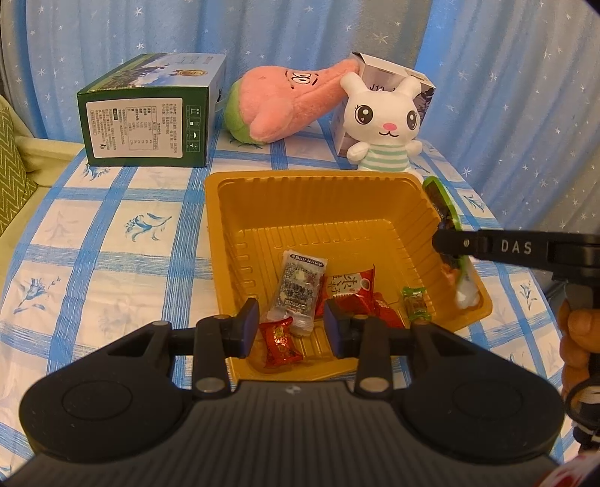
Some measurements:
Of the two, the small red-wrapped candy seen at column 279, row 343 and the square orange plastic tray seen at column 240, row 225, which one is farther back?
The square orange plastic tray.
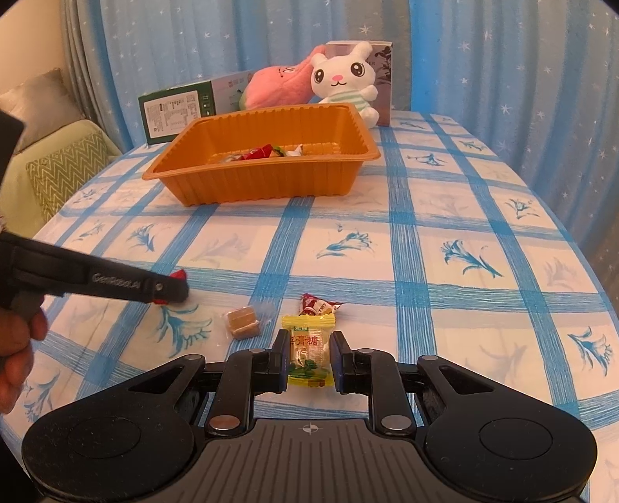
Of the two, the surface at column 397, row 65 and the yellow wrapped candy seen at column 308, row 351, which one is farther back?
The surface at column 397, row 65.
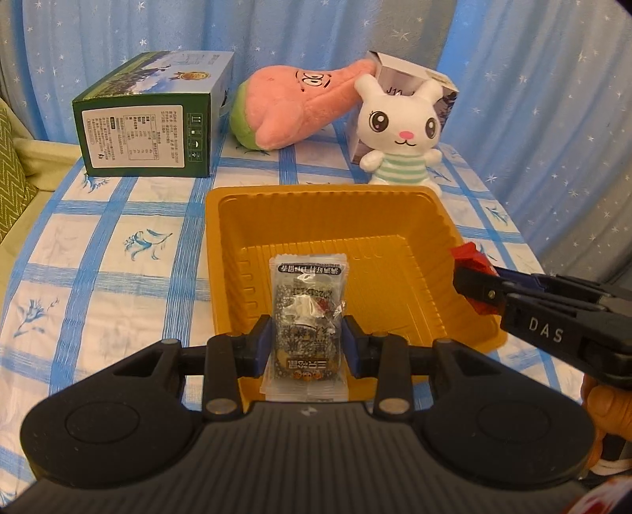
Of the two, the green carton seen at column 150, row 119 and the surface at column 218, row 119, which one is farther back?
The surface at column 218, row 119.
